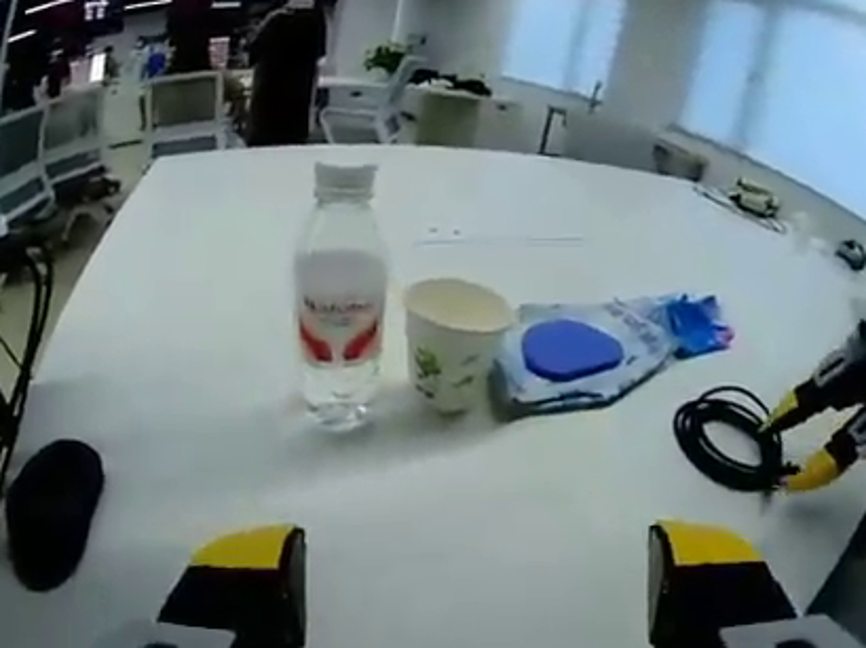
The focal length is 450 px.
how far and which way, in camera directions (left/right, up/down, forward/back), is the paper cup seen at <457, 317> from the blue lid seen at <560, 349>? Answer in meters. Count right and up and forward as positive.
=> [-0.088, +0.024, -0.096]
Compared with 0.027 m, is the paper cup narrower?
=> no
